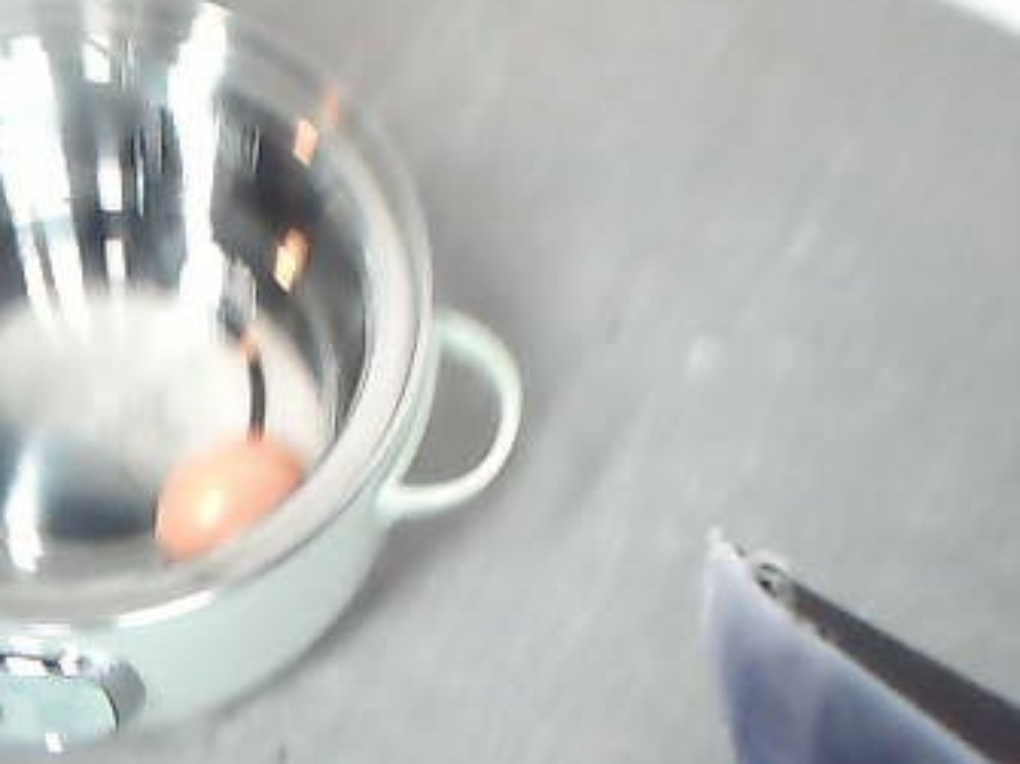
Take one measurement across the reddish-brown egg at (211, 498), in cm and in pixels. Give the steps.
Actual size ≈ 5.6 cm
Edges: (156, 533), (293, 448)
Apparent size = √((293 − 156)² + (533 − 448)²) = 161 px
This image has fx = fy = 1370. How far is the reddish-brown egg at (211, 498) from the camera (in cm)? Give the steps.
Depth = focal length × actual size ÷ apparent size = 1370 × 5.6 ÷ 161 = 47.7 cm
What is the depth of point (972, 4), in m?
0.719
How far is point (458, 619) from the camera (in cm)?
54.7
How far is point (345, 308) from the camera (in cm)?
49.7
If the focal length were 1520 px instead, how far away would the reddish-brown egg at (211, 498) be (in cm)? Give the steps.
Depth = focal length × actual size ÷ apparent size = 1520 × 5.6 ÷ 161 = 52.9 cm
